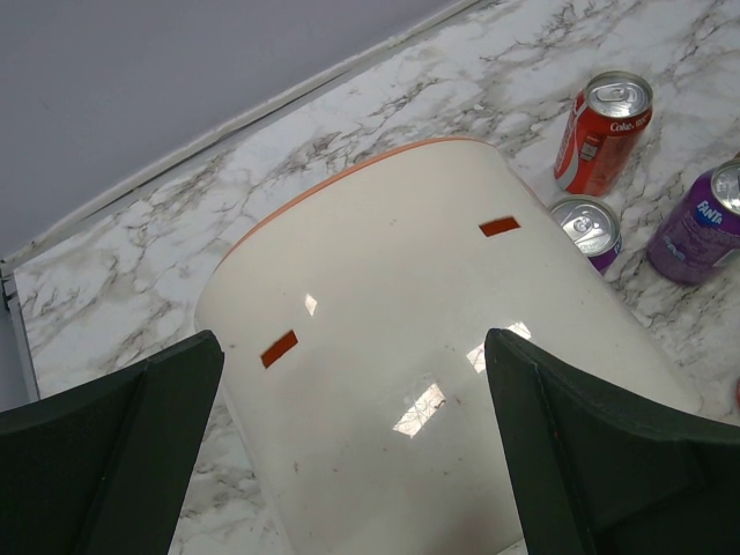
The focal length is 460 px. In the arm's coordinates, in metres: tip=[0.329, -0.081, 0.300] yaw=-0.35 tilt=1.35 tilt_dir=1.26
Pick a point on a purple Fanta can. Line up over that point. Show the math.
Purple Fanta can: pixel (695, 243)
Where the gripper would land: (370, 370)
Error right in the picture ≈ 0.237 m
Error up in the picture ≈ 0.140 m
Picture right, in the arm's axes = (cos(yaw), sin(yaw)) = (cos(-0.35), sin(-0.35)) = (0.939, -0.343)
Picture up, in the arm's axes = (-sin(yaw), cos(yaw)) = (0.343, 0.939)
Move = error right * picture right + error up * picture up = 0.237 * (0.939, -0.343) + 0.140 * (0.343, 0.939) = (0.271, 0.050) m
Goal = tip + move = (0.329, -0.081) + (0.271, 0.050) = (0.600, -0.031) m
Distance to move = sqrt(0.271^2 + 0.050^2) = 0.276 m
Lined up already (within 0.02 m)? 0.276 >= 0.02, so no
